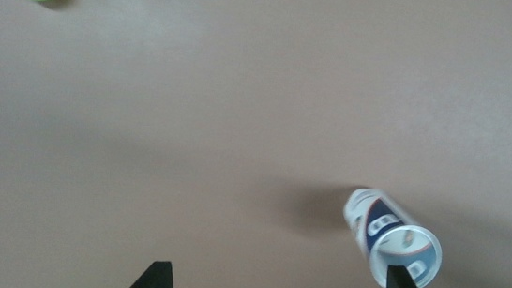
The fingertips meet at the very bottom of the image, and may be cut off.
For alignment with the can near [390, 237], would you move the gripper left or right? With the gripper as reference, the can near [390, 237] sits to the right.
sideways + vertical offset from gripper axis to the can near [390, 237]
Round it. The in-plane displacement from the gripper axis to the can near [390, 237] amounts to 10 centimeters right and 5 centimeters down.
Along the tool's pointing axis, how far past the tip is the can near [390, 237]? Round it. Along the tool axis, the can near [390, 237] sits beyond the tool tip by 22 centimeters.
